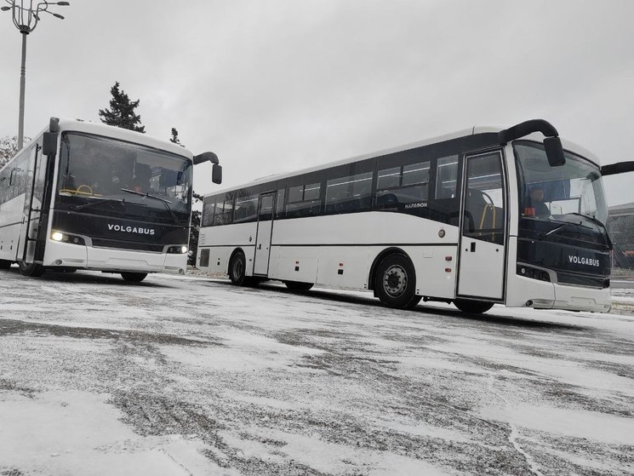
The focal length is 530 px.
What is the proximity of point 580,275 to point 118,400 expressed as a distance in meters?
8.15

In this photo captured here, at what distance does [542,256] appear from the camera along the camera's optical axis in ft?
27.0

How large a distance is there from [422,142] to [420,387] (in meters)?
7.41

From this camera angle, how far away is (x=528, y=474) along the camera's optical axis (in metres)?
1.84

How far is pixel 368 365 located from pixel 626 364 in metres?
2.66

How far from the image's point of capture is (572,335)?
288 inches

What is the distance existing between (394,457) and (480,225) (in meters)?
7.23

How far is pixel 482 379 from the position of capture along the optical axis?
3515 mm

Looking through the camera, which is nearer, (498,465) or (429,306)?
(498,465)

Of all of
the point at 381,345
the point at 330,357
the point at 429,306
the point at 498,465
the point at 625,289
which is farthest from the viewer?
the point at 625,289

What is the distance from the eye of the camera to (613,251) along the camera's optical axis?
938cm

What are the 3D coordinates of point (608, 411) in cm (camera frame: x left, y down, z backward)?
(-159, 95, -289)

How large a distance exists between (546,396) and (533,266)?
17.7ft

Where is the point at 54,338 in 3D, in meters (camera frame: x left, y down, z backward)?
(1.86, 0.71, -3.74)

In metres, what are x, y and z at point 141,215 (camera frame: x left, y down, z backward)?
(3.51, -0.44, -10.58)

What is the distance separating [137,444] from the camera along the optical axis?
6.02 feet

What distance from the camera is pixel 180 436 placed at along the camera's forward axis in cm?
194

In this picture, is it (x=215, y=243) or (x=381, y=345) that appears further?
(x=215, y=243)

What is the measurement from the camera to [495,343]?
563 centimetres

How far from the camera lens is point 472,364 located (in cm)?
411

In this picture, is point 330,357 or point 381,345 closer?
point 330,357

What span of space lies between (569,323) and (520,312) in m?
1.96

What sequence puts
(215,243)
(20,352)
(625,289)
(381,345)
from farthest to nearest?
(625,289)
(215,243)
(381,345)
(20,352)
